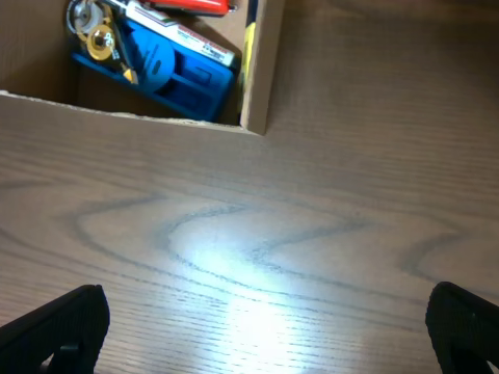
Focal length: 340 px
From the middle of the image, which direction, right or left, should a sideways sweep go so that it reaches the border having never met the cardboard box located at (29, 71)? right
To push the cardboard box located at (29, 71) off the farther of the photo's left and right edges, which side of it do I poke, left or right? left
